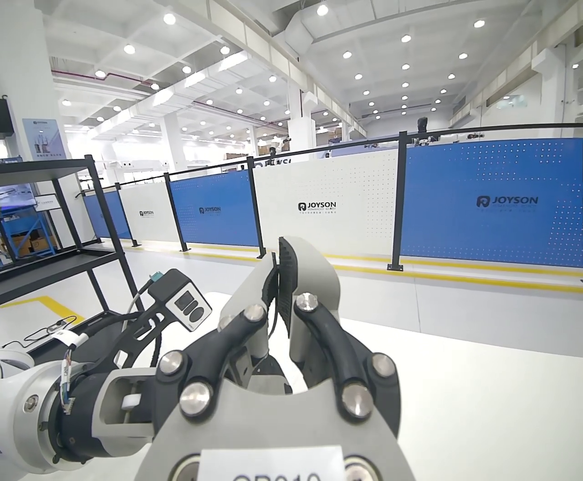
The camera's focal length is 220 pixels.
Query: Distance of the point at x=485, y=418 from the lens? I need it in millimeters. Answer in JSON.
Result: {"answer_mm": 291}
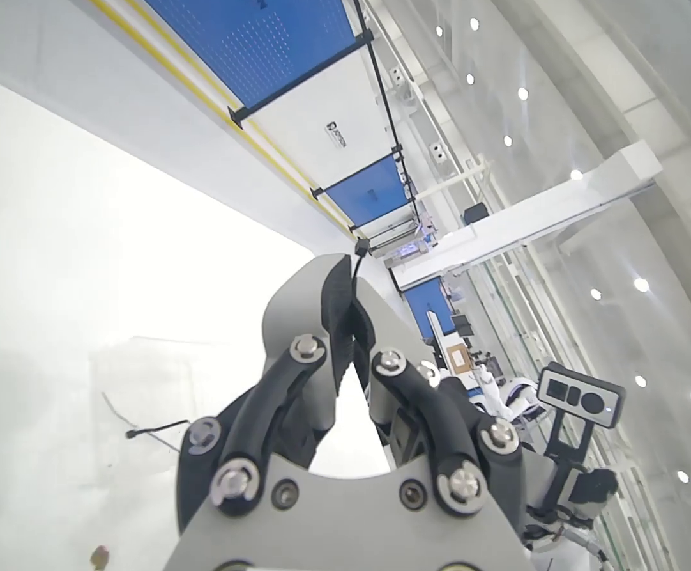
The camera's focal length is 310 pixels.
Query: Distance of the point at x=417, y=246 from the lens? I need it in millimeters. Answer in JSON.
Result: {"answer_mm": 4877}
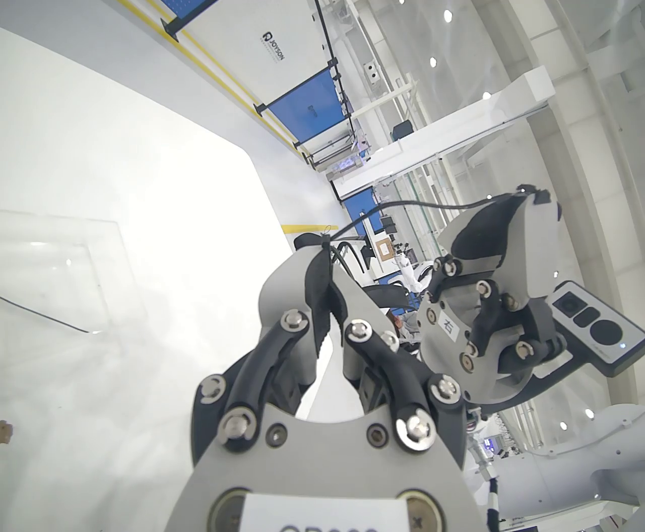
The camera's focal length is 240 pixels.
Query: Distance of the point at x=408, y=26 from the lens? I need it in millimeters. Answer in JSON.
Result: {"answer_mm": 4224}
